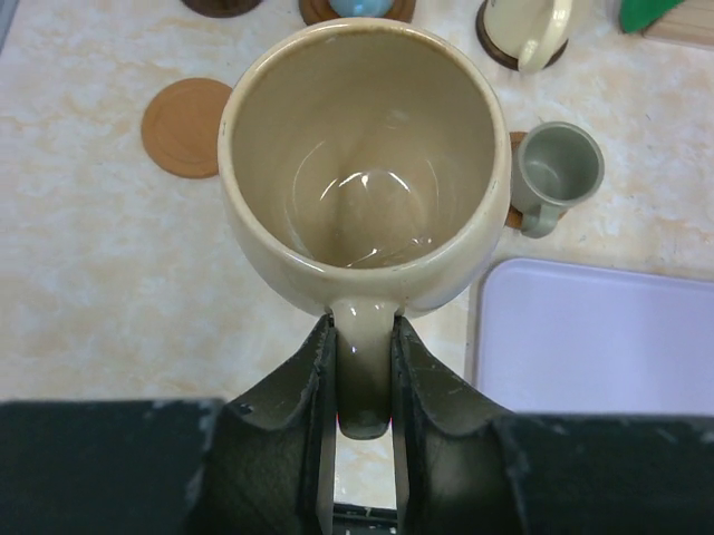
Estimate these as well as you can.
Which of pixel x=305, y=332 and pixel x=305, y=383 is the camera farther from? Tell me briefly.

In this photo, of pixel x=305, y=332 and pixel x=305, y=383, the more distant one is pixel x=305, y=332.

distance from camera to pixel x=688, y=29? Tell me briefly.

The range from the camera to pixel x=688, y=29 is 40.9 cm.

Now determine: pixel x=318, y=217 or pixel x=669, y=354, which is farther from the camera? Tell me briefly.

As for pixel x=318, y=217 and pixel x=669, y=354, the farther away is pixel x=669, y=354.

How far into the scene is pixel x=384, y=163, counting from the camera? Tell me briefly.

The distance between the lens and pixel x=384, y=163 is 18.4 cm.

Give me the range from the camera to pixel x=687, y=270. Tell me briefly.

Relative to the camera, pixel x=687, y=270 sits at a depth of 37.6 cm.

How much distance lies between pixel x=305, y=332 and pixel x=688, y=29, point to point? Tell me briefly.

Pixel x=305, y=332 and pixel x=688, y=29 are 45.4 cm apart.

